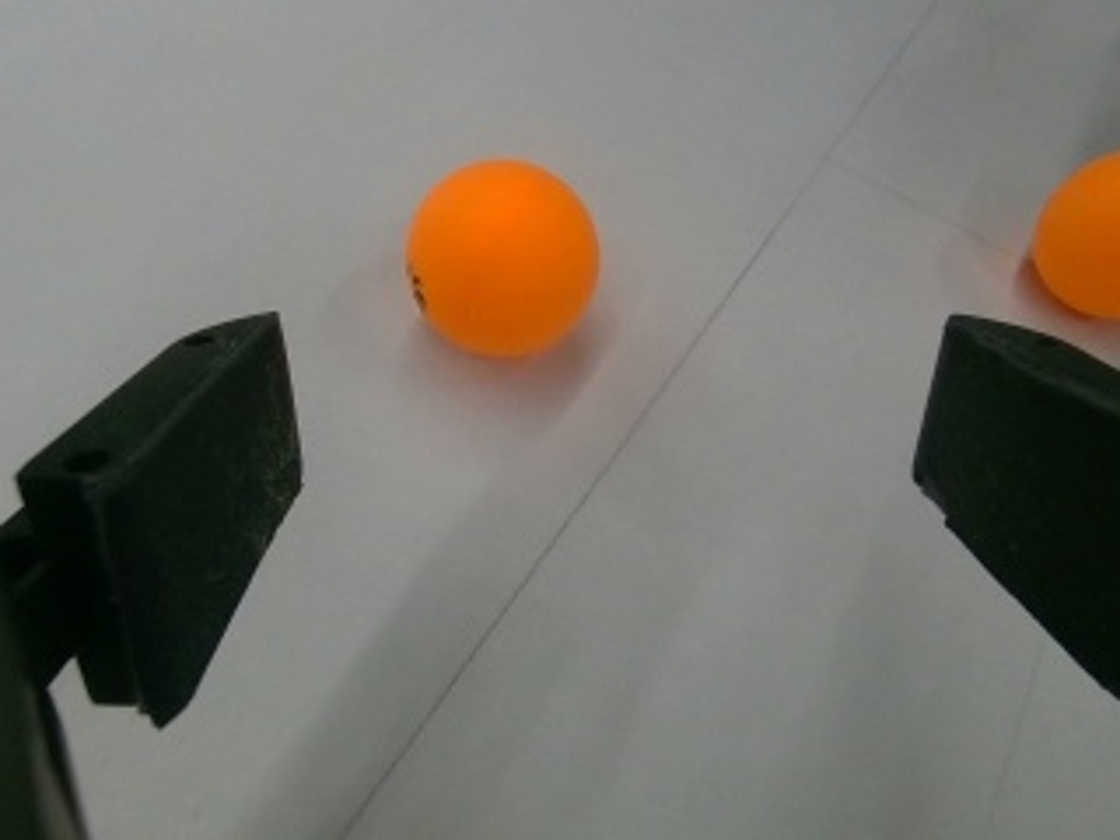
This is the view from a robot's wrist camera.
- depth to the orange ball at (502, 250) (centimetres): 14.1
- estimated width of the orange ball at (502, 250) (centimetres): 3.6
